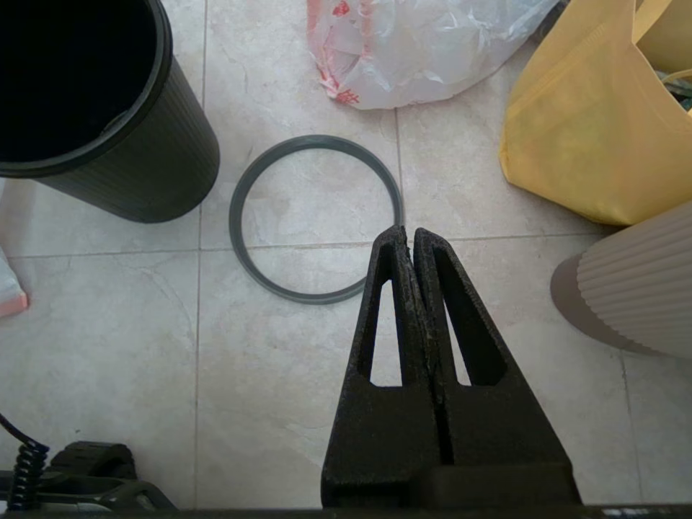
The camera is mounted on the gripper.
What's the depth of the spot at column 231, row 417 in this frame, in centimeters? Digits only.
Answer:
64.9
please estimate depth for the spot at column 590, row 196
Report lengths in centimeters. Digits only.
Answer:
56.9
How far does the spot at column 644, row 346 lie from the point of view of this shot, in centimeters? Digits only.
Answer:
57.2
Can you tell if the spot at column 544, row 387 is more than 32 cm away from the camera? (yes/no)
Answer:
yes
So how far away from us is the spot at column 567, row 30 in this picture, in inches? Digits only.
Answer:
20.4
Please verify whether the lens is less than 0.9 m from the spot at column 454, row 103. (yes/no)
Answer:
yes
